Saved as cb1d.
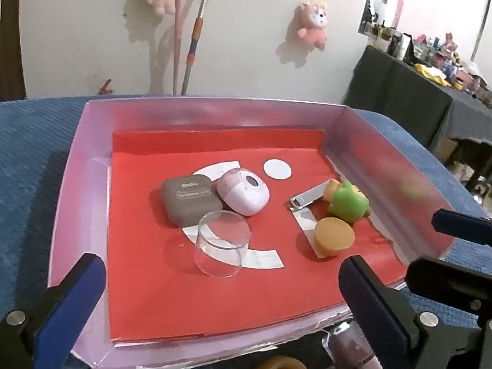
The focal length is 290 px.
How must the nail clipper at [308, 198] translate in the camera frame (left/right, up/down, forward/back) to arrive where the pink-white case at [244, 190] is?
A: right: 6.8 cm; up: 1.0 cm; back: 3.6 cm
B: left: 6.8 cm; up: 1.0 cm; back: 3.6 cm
B

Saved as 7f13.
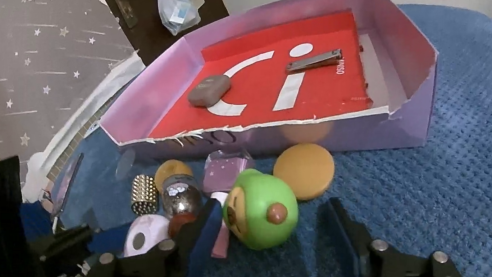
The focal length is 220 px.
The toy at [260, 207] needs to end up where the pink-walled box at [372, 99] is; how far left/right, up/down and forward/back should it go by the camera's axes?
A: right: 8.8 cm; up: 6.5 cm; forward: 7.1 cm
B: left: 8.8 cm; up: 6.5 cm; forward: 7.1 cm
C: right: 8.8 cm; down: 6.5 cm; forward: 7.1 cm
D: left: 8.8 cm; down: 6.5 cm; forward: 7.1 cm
A

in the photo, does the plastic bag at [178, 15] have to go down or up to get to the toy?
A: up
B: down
B

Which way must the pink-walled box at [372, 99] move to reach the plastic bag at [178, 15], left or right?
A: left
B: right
A

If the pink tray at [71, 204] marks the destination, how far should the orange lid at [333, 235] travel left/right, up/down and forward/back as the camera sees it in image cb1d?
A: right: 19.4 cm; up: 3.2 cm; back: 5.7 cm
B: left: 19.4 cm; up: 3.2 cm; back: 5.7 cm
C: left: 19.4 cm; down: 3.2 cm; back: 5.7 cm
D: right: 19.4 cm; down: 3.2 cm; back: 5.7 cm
B

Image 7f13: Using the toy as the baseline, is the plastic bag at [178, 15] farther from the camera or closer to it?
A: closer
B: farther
B

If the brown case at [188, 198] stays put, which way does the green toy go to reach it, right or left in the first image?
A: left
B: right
A

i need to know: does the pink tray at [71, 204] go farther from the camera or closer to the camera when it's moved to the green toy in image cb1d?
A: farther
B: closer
A

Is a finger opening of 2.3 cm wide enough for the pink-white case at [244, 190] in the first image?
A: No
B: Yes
A

